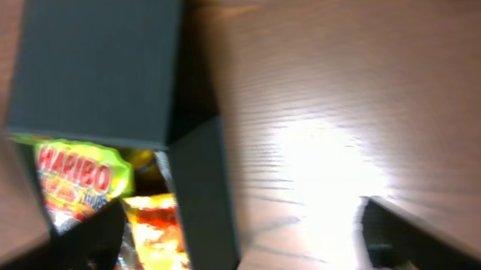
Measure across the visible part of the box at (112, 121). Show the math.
Actual span ~ 16.7 cm
Opposite edges: (26, 133), (216, 107)
Apparent span = sqrt((216 - 26)**2 + (133 - 107)**2) = 192 px
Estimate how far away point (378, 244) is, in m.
0.082
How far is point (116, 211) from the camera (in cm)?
9.3
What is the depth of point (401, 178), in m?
0.205
